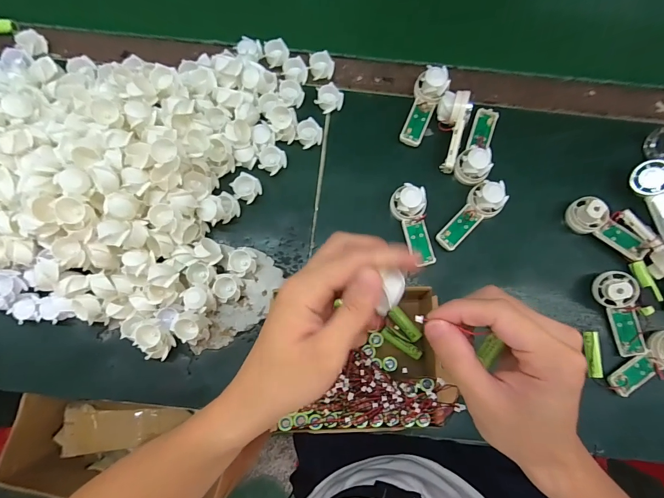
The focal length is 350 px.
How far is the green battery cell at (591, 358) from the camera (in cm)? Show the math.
Endpoints: (590, 331), (596, 379)
True span ≈ 5.3 cm
Span in the image = √((596 - 590)² + (379 - 331)²) = 48 px
Depth = focal length × true span / span in the image = 350 × 5.3 / 48 = 38.6 cm
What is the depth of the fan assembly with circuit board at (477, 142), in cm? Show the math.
Endpoints: (495, 111), (465, 185)
True span ≈ 9.3 cm
Span in the image = √((495 - 465)² + (185 - 111)²) = 80 px
Depth = focal length × true span / span in the image = 350 × 9.3 / 80 = 40.7 cm
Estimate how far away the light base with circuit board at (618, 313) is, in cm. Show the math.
Endpoints: (606, 271), (643, 354)
True span ≈ 10.0 cm
Span in the image = √((643 - 606)² + (354 - 271)²) = 91 px
Depth = focal length × true span / span in the image = 350 × 10.0 / 91 = 38.5 cm
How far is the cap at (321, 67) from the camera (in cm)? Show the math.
Endpoints: (321, 51), (321, 80)
True span ≈ 3.6 cm
Span in the image = 80 - 51 = 29 px
Depth = focal length × true span / span in the image = 350 × 3.6 / 29 = 43.4 cm
